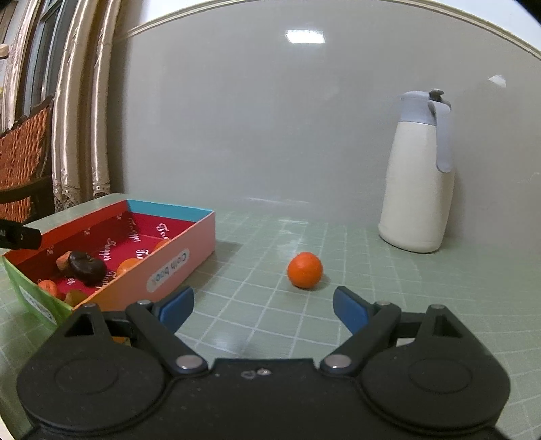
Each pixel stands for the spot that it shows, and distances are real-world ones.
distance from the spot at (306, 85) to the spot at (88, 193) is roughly 708 mm
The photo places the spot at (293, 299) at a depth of 255 mm.
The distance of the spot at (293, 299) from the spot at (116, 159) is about 732 mm.
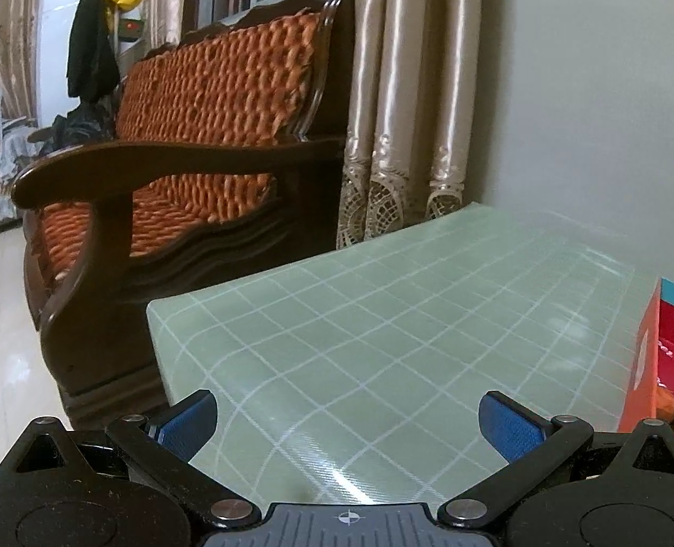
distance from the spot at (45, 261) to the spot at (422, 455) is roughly 717 mm
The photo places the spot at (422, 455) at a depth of 187 mm.
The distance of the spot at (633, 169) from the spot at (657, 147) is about 56 mm.
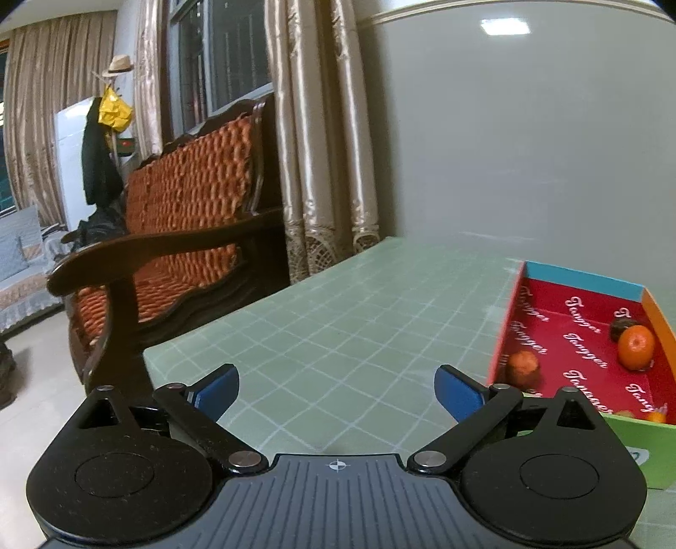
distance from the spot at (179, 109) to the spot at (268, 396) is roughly 1928 mm
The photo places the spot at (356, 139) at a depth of 620 mm.
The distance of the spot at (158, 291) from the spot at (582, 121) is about 1197 mm.
